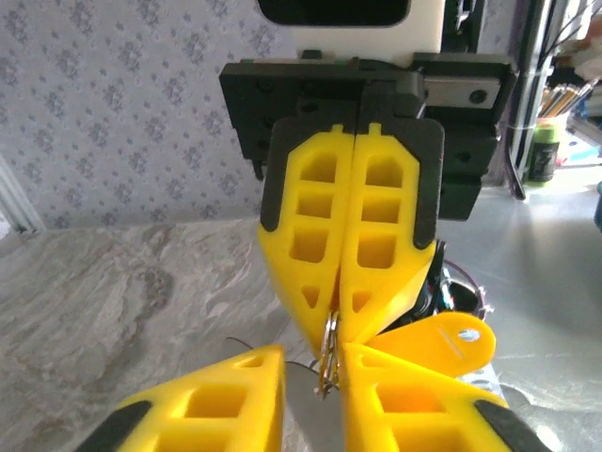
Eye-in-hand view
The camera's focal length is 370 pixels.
Work out how far left or right the small yellow key tag @ [456, 343] is from the claw. (Unit: cm) Return JSON. Count right as positive. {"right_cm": 4}
